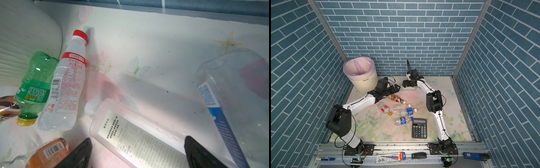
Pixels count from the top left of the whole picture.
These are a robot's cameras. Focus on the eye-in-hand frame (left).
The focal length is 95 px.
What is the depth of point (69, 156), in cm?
6.9
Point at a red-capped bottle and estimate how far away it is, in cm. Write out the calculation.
Pixel: (68, 81)
Edges: (54, 130), (85, 33)
Apparent size = √((85 − 54)² + (130 − 33)²) = 102 px
Real size ≈ 20.1 cm
Depth = focal length × real size / apparent size = 95 × 20.1 / 102 = 18.7 cm
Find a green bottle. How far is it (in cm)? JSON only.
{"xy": [34, 87], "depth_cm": 20.0}
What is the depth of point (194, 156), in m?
0.077
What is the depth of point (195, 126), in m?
0.143
